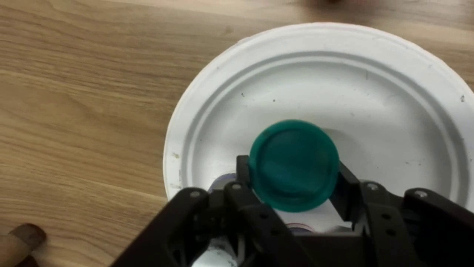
check: width of the teal-lidded green tub < 87 millimeters? Return JSON. Answer: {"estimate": true}
How far into the scene is the white plate, counting from the camera (millimetres)? Return JSON. Answer: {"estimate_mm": 179}
If I'm looking through this camera, how far away is the teal-lidded green tub (millimetres)? Return JSON. Answer: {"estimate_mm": 152}
